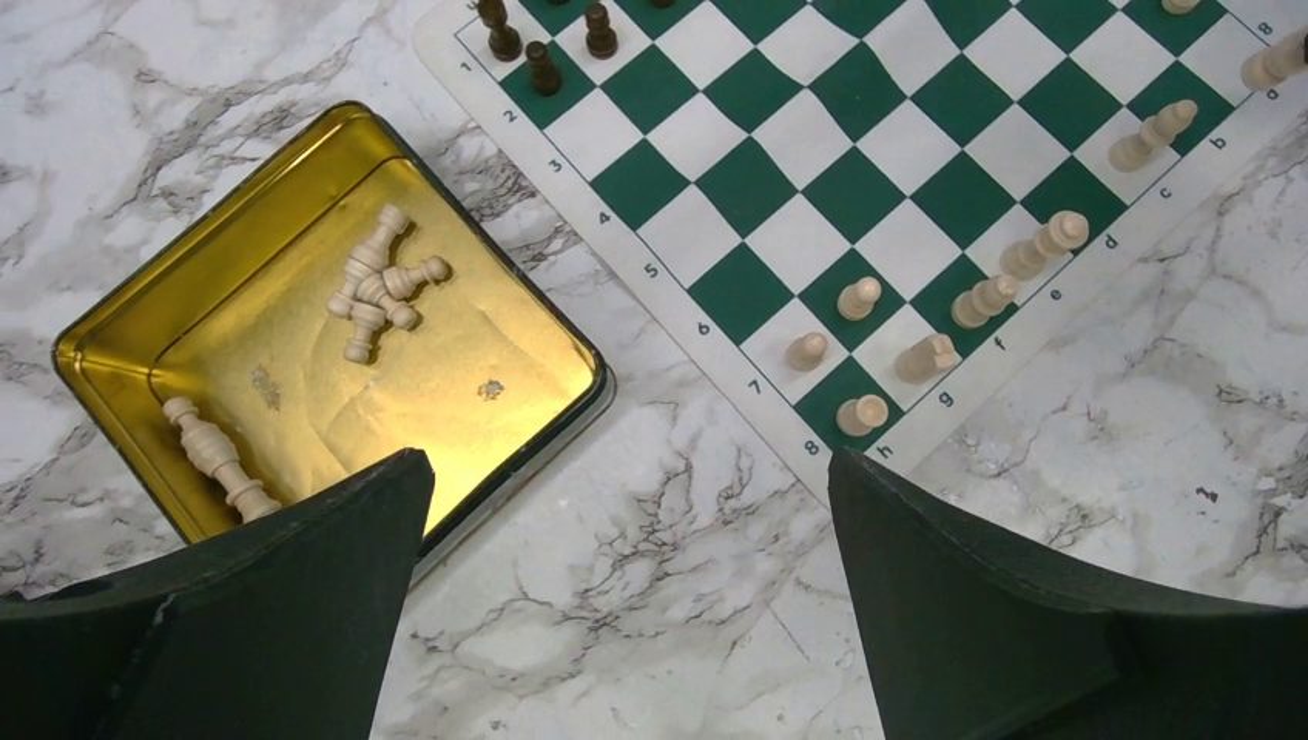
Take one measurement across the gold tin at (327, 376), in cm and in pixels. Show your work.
True span ≈ 17.8 cm
Opposite edges: (170, 519), (485, 235)
Span in pixels = sqrt((485 - 170)^2 + (519 - 235)^2) = 424 px
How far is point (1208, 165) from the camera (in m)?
0.316
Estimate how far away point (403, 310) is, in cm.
30.9
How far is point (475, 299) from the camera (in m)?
0.321
